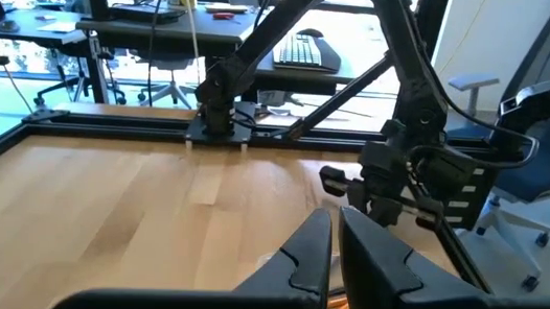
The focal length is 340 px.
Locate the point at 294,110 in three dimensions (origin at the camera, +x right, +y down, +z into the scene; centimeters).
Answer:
(4.7, -10.5, 80.7)

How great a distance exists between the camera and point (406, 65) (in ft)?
1.532

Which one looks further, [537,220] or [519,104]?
[537,220]

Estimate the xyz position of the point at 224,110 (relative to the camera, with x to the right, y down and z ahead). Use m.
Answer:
(-0.096, -0.084, 0.656)

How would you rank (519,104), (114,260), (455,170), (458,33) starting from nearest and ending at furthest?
(114,260) → (455,170) → (519,104) → (458,33)

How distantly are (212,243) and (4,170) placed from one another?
1.265ft

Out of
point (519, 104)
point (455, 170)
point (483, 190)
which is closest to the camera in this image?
point (455, 170)

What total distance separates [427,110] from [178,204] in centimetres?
39.0

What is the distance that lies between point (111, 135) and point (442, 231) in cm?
62.5

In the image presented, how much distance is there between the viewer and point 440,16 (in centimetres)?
56.5

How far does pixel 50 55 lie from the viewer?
9.697ft

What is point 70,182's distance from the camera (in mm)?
550

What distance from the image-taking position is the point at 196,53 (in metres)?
0.950

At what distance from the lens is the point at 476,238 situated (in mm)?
1770

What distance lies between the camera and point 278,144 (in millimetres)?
692

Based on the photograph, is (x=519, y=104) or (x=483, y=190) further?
(x=483, y=190)

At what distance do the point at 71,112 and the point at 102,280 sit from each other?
486 millimetres

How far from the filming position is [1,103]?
250.9 centimetres

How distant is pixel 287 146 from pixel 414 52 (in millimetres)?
314

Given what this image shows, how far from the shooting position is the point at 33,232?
0.447 meters

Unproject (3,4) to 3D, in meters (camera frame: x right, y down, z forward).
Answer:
(-1.562, -0.864, 2.039)

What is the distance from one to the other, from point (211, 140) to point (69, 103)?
1.234 ft

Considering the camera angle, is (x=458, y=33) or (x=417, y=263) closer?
(x=417, y=263)
